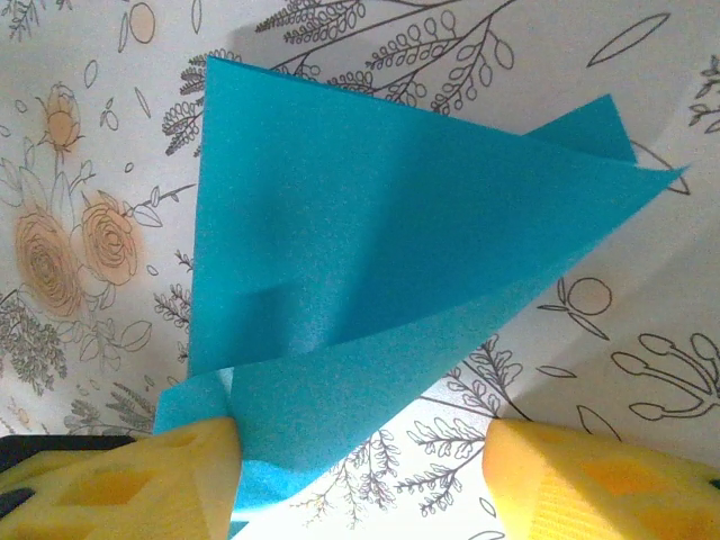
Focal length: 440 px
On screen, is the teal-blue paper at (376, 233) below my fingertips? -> No.
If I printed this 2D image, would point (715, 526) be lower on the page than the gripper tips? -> Yes.
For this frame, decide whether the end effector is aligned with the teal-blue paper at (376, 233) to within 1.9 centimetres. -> No.
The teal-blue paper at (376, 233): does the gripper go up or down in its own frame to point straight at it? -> Move the gripper up.
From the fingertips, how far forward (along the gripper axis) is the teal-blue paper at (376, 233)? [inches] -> The teal-blue paper at (376, 233) is 0.4 inches ahead.
